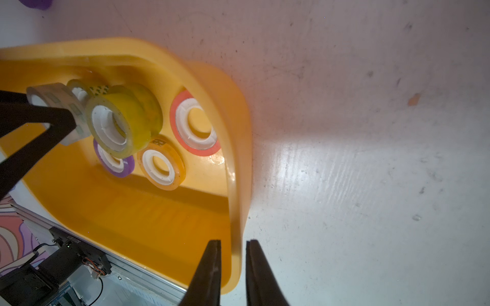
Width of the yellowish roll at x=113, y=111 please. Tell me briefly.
Roughly 0.052 m.
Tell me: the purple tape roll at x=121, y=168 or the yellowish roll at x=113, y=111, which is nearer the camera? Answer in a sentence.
It looks like the yellowish roll is nearer.
